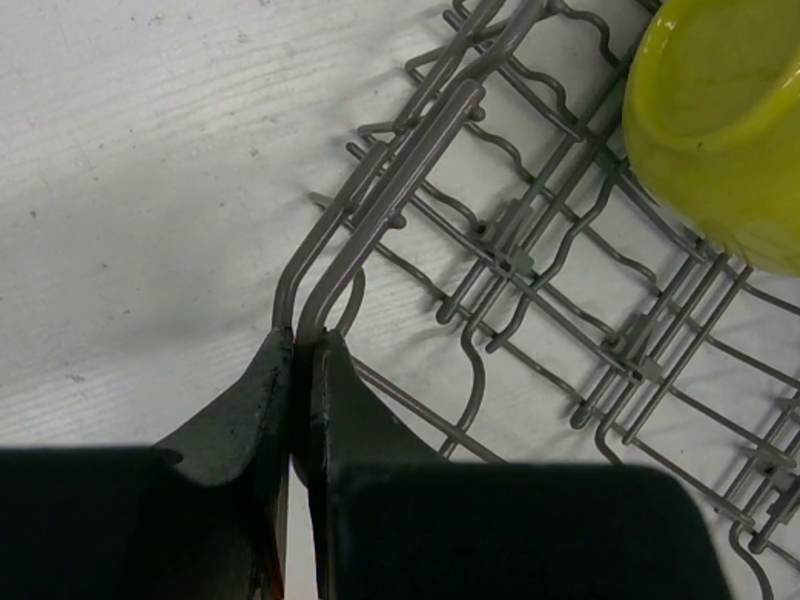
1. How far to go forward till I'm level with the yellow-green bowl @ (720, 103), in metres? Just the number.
0.058
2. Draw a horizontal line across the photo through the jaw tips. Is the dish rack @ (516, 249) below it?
No.
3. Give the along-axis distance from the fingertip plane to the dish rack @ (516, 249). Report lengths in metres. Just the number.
0.084
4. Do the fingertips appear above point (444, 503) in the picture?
Yes.
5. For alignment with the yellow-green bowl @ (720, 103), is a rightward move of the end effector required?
Yes.
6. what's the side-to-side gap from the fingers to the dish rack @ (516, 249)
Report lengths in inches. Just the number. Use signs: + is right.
3.2
